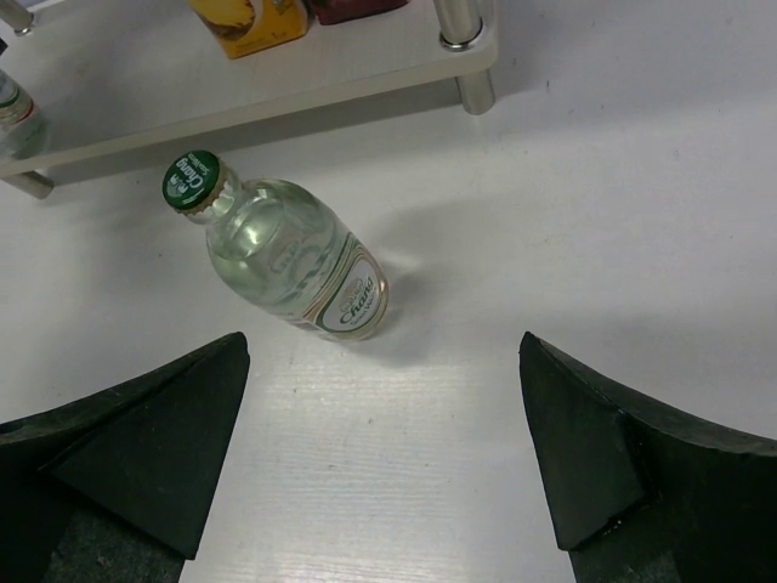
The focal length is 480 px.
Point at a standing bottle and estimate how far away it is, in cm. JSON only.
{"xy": [298, 261], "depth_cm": 22.4}
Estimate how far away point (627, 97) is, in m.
0.32
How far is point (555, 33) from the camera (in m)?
0.36
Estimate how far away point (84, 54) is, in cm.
43.8
